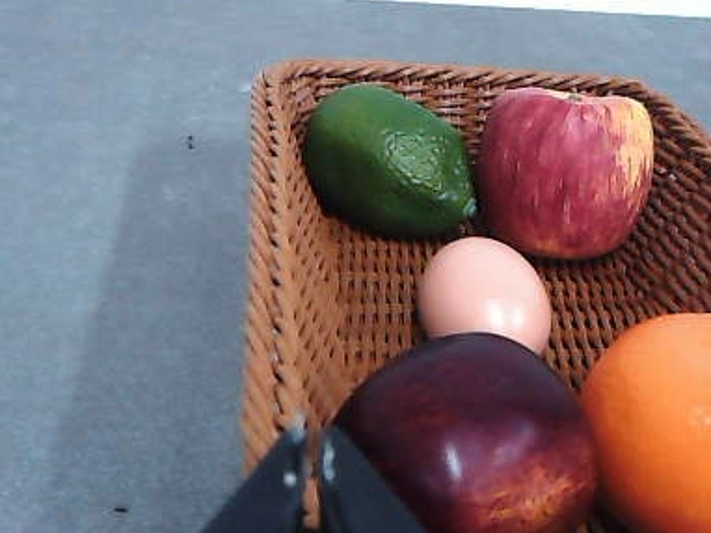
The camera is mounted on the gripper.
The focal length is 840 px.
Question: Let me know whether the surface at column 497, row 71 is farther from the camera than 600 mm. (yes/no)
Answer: no

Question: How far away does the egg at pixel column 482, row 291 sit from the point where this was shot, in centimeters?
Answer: 28.6 cm

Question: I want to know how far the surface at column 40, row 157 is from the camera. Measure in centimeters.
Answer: 43.0 cm

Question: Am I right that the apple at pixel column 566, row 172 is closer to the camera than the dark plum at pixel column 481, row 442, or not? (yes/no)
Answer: no

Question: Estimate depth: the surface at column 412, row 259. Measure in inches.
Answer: 14.4 in

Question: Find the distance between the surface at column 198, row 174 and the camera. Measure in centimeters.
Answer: 43.3 cm

